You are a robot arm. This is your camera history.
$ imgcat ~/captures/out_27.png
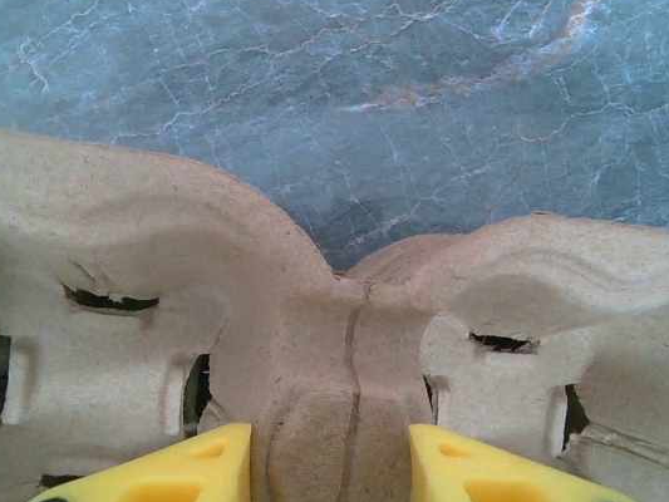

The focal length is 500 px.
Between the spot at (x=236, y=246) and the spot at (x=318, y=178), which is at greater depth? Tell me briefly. Probably the spot at (x=318, y=178).
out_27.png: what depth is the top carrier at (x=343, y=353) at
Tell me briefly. 0.093 meters or so.
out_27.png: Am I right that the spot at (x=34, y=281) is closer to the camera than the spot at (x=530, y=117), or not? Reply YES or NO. YES
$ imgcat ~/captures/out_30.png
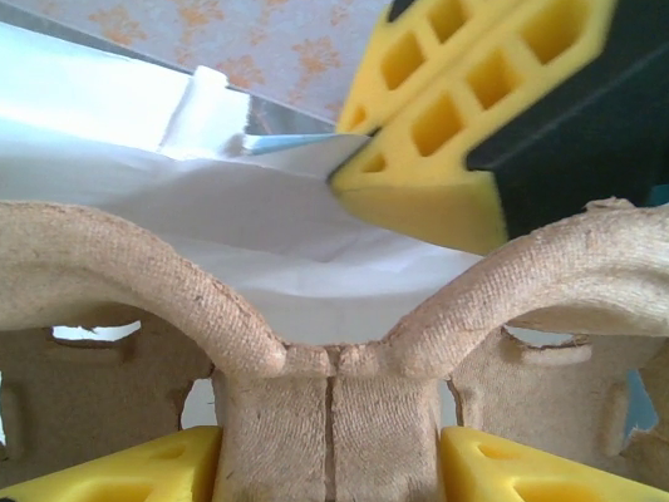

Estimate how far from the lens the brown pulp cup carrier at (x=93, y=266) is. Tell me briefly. 0.062 meters, roughly.
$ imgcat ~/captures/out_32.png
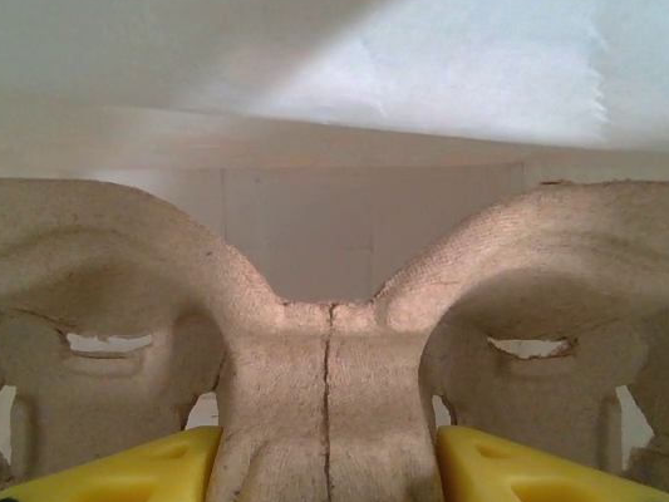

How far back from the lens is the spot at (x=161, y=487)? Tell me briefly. Approximately 0.066 meters.
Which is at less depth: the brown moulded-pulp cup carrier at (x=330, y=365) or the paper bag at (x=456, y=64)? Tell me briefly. The closer one is the brown moulded-pulp cup carrier.
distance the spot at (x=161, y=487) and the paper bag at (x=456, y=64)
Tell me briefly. Looks like 0.228 meters.
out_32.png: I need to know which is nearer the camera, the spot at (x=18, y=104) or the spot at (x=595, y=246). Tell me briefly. The spot at (x=595, y=246) is closest.
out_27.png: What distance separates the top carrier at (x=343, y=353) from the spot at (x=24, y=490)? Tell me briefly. About 0.094 meters, straight-line.
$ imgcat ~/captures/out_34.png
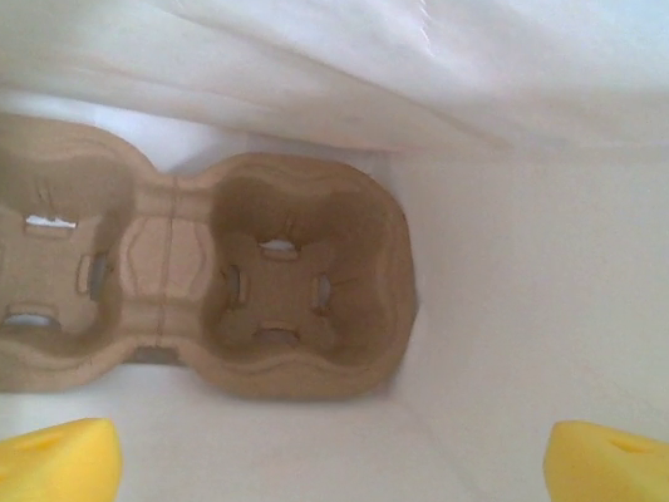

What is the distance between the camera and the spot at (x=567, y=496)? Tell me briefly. Approximately 0.086 meters.
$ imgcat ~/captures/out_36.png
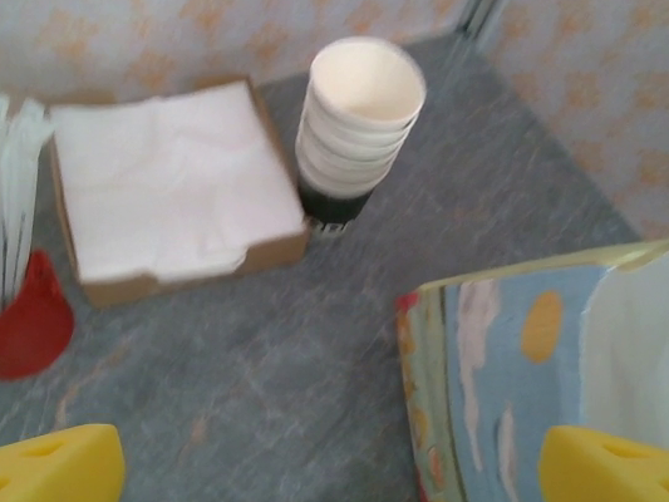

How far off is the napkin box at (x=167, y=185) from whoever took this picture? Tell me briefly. It's 0.473 meters away.
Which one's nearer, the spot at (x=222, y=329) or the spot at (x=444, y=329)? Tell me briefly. The spot at (x=444, y=329) is closer to the camera.
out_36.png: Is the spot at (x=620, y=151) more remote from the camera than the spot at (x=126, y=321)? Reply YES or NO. YES
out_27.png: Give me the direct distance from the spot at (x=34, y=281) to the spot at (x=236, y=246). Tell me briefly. I get 0.052 meters.
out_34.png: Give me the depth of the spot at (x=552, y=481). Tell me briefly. About 0.091 meters from the camera.
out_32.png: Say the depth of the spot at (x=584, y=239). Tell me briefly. Looks like 0.078 meters.
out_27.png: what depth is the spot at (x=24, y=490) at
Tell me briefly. 0.120 meters.
